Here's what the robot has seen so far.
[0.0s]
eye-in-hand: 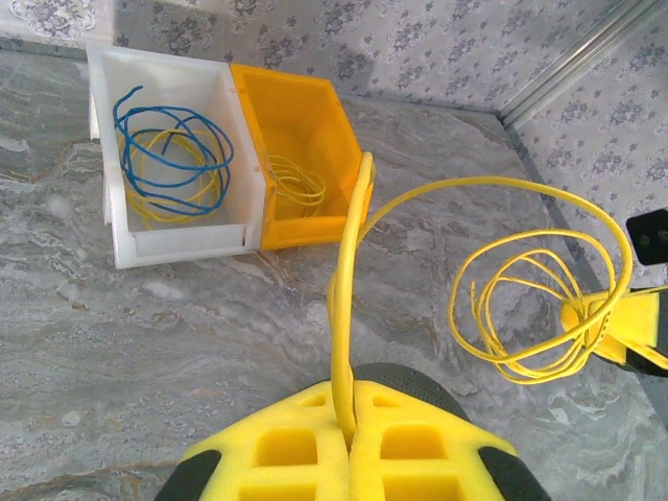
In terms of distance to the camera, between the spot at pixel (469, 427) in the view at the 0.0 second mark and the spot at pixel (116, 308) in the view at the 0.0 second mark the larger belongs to the spot at pixel (116, 308) in the view at the 0.0 second mark.
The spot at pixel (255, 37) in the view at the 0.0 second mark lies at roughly 48.0 cm from the camera.
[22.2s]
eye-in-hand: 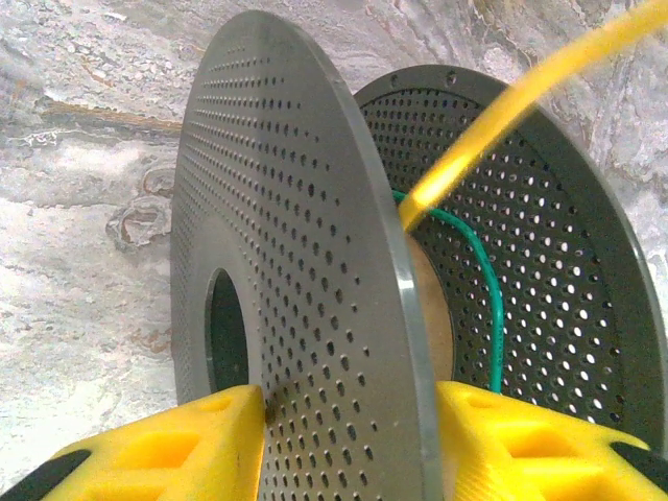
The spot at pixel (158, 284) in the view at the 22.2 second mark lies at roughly 21.7 cm from the camera.
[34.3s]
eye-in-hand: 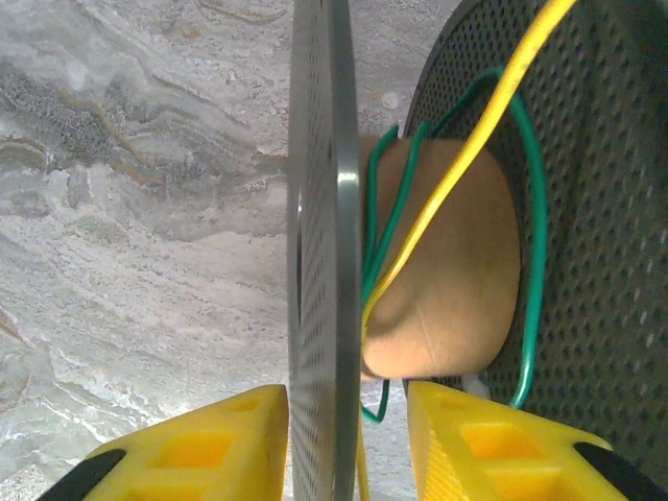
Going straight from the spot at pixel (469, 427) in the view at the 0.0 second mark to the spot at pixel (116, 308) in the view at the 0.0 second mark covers 33.0 cm.
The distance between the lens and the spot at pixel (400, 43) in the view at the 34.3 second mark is 24.7 cm.
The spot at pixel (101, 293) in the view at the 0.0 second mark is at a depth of 32.9 cm.
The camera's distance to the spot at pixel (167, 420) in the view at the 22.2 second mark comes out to 7.4 cm.
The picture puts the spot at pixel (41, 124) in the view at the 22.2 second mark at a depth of 18.4 cm.
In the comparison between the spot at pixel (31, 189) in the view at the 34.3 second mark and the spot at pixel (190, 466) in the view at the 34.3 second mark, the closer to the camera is the spot at pixel (190, 466) in the view at the 34.3 second mark.
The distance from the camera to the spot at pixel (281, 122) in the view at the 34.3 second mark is 24.2 cm.
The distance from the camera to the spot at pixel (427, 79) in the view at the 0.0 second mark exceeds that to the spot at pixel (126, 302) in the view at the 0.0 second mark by 33.3 cm.
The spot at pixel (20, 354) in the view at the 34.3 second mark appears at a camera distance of 23.4 cm.
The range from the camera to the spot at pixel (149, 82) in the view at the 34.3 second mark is 22.9 cm.
